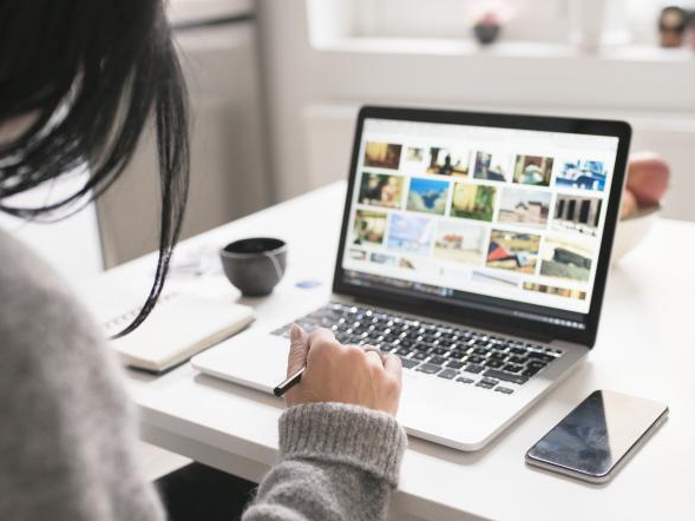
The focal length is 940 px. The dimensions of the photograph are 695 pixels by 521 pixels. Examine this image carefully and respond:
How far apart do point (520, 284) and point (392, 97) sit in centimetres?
159

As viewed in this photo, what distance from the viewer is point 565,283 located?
1046 millimetres

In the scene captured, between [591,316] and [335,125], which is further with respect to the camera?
[335,125]

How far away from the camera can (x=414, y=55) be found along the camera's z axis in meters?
2.53

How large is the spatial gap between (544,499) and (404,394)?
0.20m

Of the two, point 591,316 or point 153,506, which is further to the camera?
point 591,316

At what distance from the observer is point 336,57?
2632 mm

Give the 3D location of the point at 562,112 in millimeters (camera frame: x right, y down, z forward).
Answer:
(534, -369, 2339)

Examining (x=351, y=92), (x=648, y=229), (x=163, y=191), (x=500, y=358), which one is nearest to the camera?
(x=163, y=191)

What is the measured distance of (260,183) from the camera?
112 inches

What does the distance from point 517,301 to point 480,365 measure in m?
0.13

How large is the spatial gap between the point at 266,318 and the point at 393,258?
18cm

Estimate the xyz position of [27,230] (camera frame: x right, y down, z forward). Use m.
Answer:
(-0.73, -0.07, 2.12)

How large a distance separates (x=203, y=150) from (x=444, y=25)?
0.78 meters

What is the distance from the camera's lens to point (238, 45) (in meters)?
2.63

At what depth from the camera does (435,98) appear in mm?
2541

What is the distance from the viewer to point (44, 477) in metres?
0.49

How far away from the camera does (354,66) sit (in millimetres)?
2621

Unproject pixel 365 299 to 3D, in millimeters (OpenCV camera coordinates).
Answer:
(22, 50, 1192)

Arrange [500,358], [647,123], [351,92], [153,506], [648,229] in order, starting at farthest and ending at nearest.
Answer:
1. [351,92]
2. [647,123]
3. [648,229]
4. [500,358]
5. [153,506]

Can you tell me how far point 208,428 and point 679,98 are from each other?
173cm

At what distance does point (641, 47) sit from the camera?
243cm
